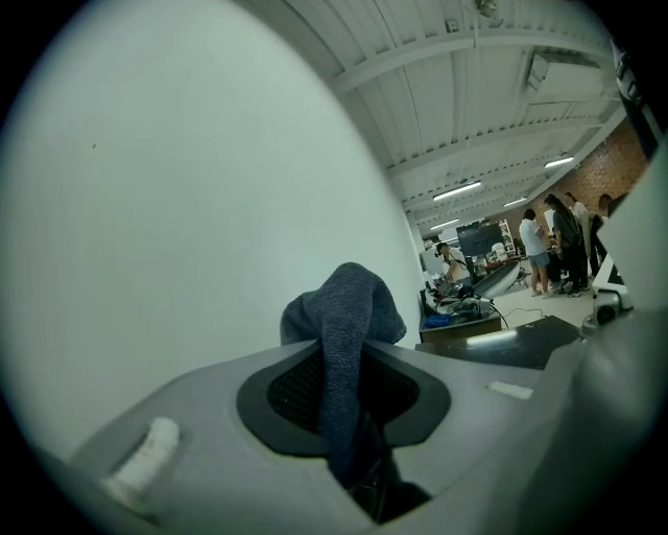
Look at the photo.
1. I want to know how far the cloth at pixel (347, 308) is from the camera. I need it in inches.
I'd estimate 3.8in.
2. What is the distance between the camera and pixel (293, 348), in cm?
That's 8.7cm.
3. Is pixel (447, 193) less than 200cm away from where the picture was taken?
No
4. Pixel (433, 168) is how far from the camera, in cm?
Maybe 235.9cm.
